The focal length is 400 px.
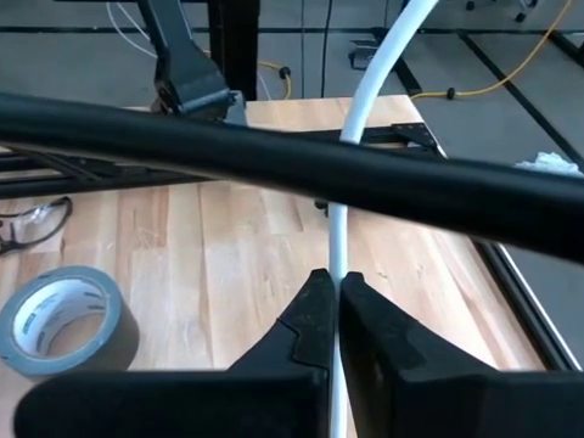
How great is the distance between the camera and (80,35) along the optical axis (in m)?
2.243

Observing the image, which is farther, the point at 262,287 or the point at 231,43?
the point at 231,43

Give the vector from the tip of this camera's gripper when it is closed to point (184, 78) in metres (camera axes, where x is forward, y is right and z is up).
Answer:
(0.347, -0.137, 0.181)

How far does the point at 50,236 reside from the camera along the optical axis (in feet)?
1.618

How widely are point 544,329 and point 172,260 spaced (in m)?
0.447

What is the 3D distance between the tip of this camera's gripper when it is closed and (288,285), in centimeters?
37.4

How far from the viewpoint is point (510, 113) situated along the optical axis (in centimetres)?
214.3

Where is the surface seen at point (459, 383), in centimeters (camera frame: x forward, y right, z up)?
(4.1, 1.7, -1.7)

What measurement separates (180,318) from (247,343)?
3.19 inches

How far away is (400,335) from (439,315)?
0.438 meters

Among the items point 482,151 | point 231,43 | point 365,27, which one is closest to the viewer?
point 231,43

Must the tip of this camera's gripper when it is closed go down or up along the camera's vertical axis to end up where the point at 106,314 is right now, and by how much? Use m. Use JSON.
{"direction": "down", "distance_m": 0.068}

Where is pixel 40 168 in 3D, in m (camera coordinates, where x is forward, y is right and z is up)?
(0.554, -0.352, 0.071)

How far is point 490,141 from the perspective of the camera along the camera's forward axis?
1969 mm

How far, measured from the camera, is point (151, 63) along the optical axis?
212.0 centimetres

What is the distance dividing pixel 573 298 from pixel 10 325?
1.790 m

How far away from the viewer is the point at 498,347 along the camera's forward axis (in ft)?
1.460

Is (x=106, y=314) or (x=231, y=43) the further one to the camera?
(x=231, y=43)

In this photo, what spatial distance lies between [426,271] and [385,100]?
14.51 inches

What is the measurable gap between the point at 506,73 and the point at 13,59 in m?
2.810

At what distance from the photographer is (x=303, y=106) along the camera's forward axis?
0.701 meters

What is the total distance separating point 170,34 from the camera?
44.6cm

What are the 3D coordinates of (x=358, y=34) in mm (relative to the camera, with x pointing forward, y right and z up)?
(2563, 436, 1207)

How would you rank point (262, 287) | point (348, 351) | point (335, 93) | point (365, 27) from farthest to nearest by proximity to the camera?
point (365, 27)
point (335, 93)
point (262, 287)
point (348, 351)

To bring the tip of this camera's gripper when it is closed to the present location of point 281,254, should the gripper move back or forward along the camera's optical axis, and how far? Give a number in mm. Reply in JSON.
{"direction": "forward", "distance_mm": 396}

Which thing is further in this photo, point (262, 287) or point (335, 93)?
point (335, 93)

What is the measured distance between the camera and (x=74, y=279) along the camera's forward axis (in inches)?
15.05
